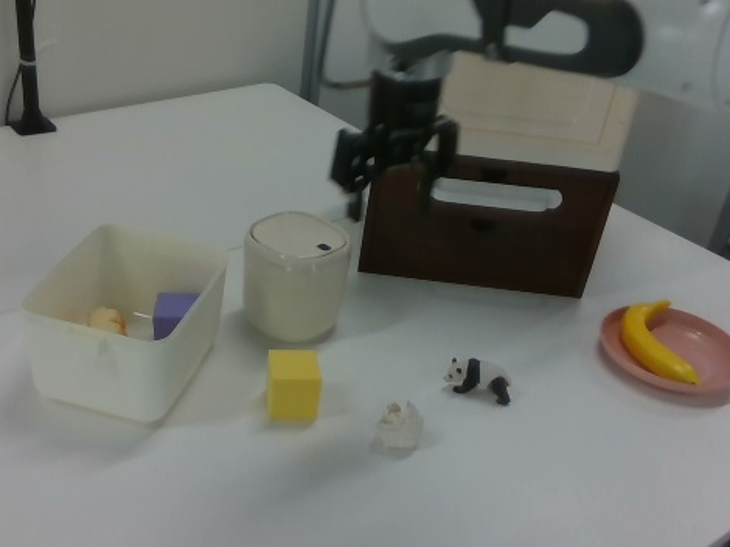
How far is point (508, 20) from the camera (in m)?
0.723
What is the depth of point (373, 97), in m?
0.979
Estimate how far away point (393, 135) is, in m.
0.999
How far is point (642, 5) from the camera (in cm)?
66.8
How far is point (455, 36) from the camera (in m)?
0.762
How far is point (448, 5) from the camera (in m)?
0.756
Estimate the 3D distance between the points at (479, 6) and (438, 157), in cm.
33.8
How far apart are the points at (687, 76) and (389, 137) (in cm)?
37.0
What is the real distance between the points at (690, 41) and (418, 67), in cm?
31.5
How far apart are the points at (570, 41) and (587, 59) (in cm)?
1.9
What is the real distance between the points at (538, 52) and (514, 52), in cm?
2.0
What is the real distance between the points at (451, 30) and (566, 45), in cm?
10.2
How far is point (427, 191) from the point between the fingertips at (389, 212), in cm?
4.9
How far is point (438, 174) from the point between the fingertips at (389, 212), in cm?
6.9
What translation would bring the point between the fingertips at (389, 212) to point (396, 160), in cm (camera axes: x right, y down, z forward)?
0.3, -5.0, -4.9
